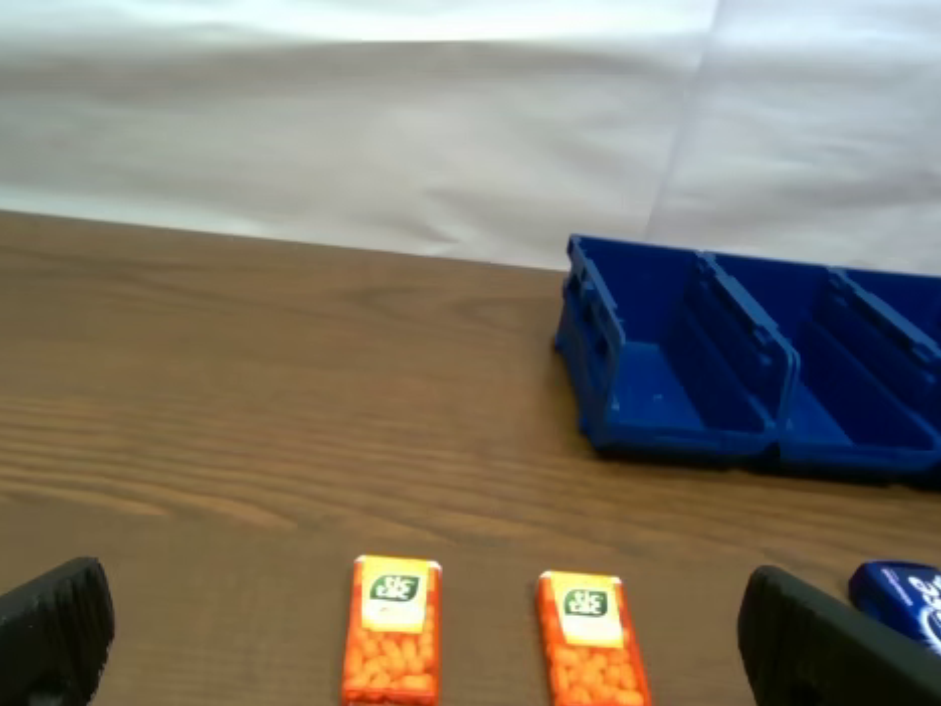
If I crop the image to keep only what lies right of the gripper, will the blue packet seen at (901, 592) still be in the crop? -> yes
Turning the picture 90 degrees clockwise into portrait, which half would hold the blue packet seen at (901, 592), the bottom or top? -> bottom
